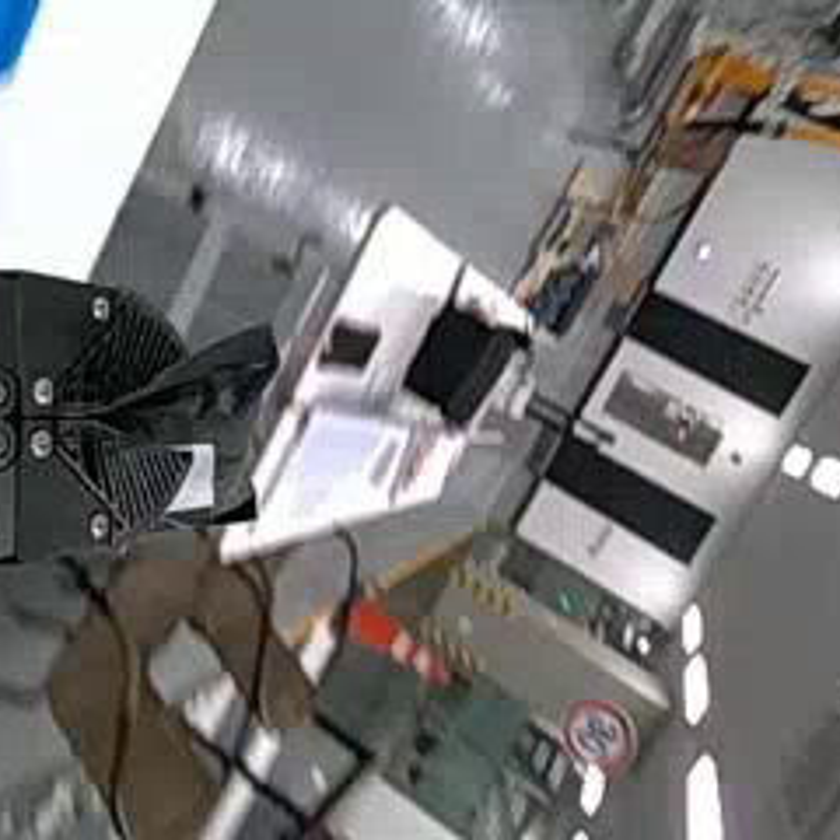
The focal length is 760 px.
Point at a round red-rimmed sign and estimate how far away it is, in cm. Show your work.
Pixel: (596, 726)
Opposite edges: (570, 721), (634, 749)
Apparent size = √((634 - 570)² + (749 - 721)²) = 70 px
Real size ≈ 41.5 cm
Depth = focal length × real size / apparent size = 760 × 41.5 / 70 = 450.6 cm
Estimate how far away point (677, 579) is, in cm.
873.7
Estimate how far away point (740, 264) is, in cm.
836.0
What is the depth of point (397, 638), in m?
4.71
